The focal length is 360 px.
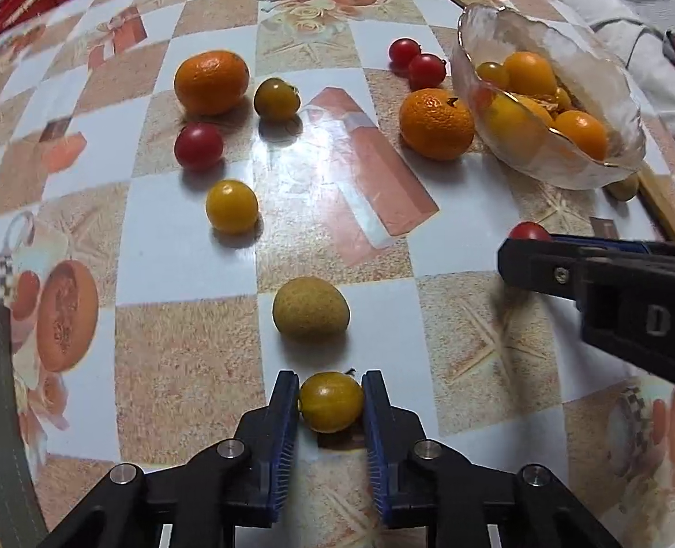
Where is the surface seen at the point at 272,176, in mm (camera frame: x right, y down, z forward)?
(-29, -45, 156)

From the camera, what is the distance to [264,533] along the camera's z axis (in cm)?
10.5

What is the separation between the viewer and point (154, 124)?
165 millimetres

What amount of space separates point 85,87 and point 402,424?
275mm

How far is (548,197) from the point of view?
0.546ft

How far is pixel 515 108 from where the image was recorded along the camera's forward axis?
124 mm

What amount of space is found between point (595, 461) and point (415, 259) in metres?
0.134

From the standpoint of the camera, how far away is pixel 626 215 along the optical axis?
0.171 m

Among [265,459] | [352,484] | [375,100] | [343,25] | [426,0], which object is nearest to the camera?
[265,459]

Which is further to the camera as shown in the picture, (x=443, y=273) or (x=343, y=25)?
(x=343, y=25)

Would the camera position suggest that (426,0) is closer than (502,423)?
No

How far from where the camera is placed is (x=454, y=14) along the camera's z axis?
9.01 inches

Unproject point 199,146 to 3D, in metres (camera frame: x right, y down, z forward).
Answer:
(-0.060, -0.057, 0.141)

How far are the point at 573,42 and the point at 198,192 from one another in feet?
0.809

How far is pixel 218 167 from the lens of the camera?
15.7 cm

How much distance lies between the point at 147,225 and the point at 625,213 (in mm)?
272

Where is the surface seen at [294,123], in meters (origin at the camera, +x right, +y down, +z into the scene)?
(-0.021, -0.076, 0.168)

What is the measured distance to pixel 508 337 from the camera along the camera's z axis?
138mm

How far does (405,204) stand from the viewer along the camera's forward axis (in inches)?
6.12

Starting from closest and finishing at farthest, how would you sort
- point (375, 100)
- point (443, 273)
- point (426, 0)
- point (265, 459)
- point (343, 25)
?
1. point (265, 459)
2. point (443, 273)
3. point (375, 100)
4. point (343, 25)
5. point (426, 0)

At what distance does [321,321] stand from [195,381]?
0.055 meters

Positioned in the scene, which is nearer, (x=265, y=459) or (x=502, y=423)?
(x=265, y=459)

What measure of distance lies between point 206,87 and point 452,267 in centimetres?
14.1
